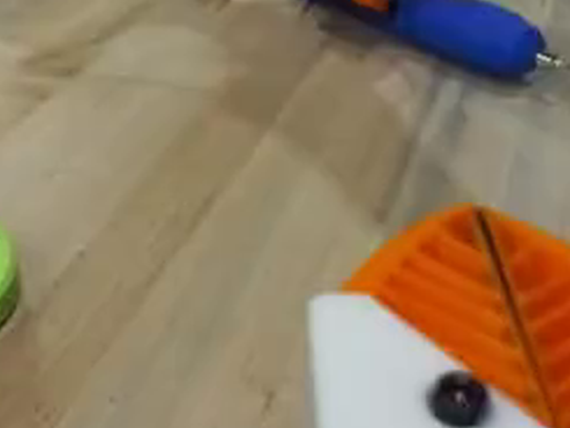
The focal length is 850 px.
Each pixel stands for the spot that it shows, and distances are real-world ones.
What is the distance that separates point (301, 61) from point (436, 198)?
0.544ft

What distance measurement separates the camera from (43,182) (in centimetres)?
46.3

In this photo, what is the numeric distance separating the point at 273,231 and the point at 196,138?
0.095 metres

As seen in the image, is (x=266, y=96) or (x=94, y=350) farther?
(x=266, y=96)

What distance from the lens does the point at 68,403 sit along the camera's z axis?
0.348 meters

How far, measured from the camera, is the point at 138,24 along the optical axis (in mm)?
617

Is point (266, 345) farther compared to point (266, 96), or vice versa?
point (266, 96)

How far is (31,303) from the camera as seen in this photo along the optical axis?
15.36 inches

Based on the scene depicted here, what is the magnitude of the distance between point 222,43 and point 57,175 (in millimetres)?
189

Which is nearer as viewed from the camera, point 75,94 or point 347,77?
point 75,94

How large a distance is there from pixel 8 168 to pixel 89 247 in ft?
0.277

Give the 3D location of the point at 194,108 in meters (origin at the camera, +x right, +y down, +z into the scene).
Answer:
(-0.057, -0.067, 0.532)

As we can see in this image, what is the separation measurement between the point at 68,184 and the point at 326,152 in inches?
5.99

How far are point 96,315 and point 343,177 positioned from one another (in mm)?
170

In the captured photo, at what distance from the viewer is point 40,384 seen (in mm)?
355

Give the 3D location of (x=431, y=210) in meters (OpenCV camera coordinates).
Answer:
(0.081, -0.002, 0.471)

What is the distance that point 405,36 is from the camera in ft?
1.995

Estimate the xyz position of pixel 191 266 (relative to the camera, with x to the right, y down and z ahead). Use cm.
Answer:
(-4.6, 2.6, 41.9)

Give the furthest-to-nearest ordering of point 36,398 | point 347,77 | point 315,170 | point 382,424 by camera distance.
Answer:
1. point 347,77
2. point 315,170
3. point 36,398
4. point 382,424

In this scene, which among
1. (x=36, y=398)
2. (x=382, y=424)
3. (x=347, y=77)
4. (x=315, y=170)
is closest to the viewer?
(x=382, y=424)

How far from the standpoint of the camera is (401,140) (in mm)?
523

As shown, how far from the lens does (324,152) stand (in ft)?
1.664

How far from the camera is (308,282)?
16.42 inches
